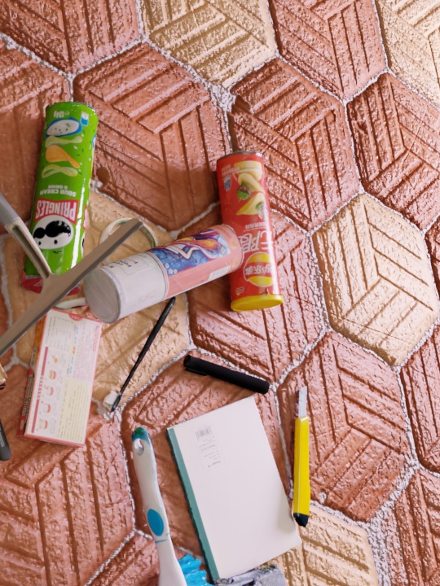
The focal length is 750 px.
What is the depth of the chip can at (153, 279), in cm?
95.0
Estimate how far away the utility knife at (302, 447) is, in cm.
103.9
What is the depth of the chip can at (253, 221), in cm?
104.3
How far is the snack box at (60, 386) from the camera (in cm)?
89.2
